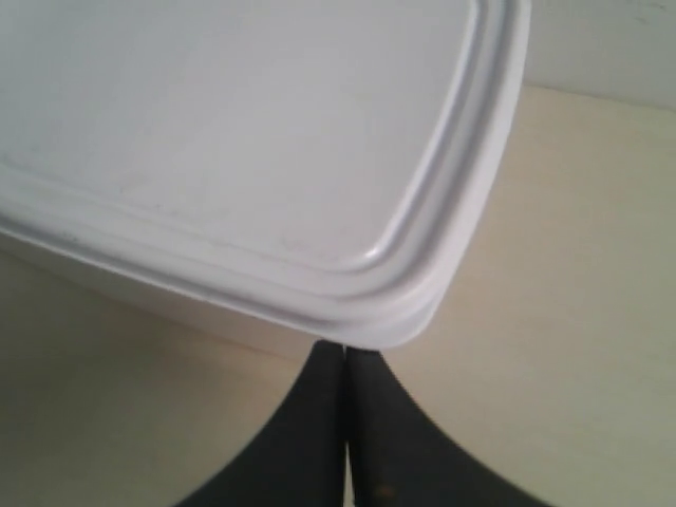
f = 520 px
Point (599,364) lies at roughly 6.3 inches from the camera.
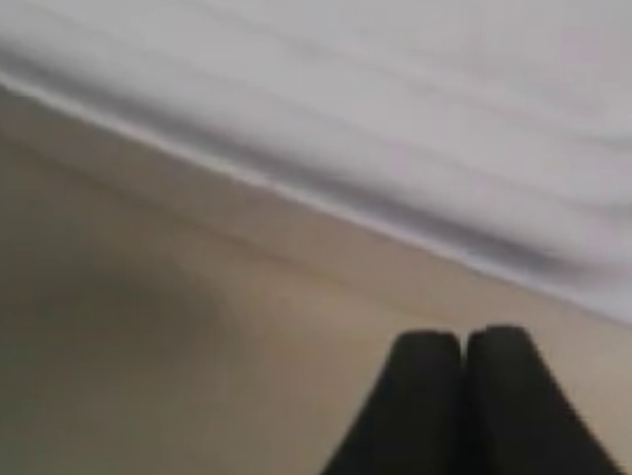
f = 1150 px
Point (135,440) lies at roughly 6.5 inches from the camera.
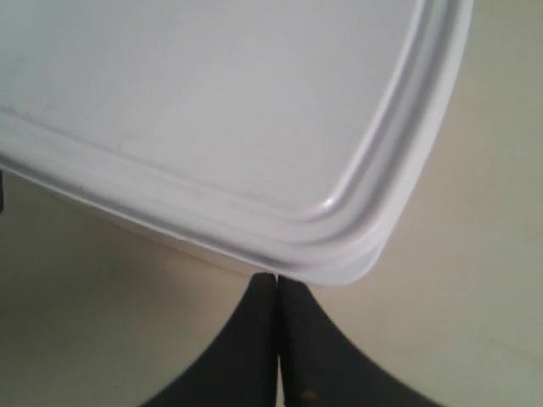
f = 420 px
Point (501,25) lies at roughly 8.1 inches from the camera.
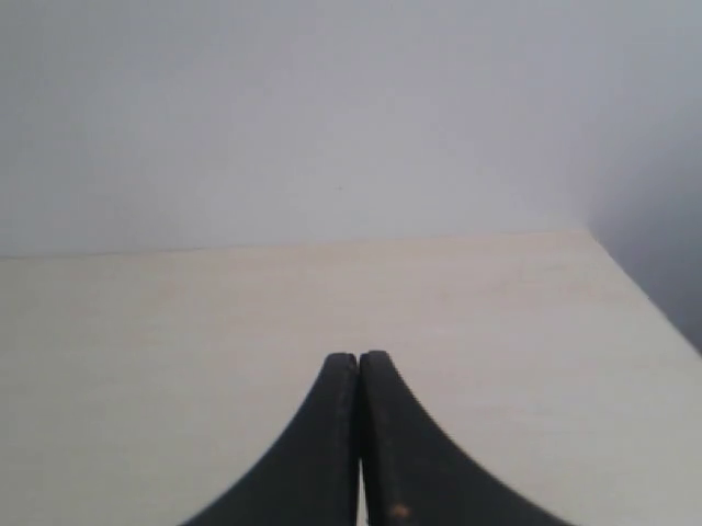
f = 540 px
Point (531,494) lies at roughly 16.5 inches from the camera.
